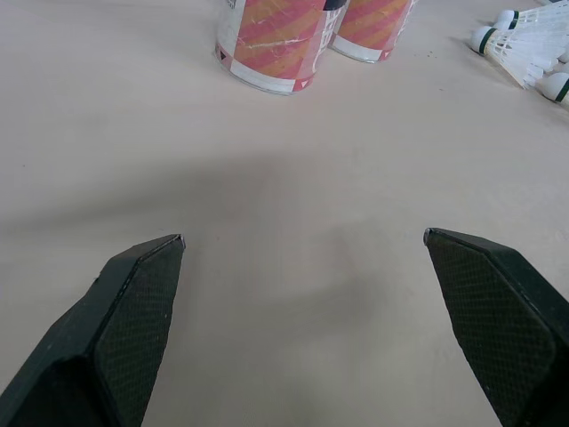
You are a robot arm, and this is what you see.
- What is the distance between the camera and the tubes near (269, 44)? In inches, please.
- Approx. 7.6 inches
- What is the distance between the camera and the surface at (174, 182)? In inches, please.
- Approx. 5.7 inches
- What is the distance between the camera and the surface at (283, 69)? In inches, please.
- Approx. 8.1 inches
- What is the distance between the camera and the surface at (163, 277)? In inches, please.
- Approx. 3.4 inches
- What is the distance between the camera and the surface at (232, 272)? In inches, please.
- Approx. 4.9 inches
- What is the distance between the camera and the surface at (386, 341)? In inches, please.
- Approx. 4.8 inches
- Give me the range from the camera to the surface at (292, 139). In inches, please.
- Approx. 7.4 inches
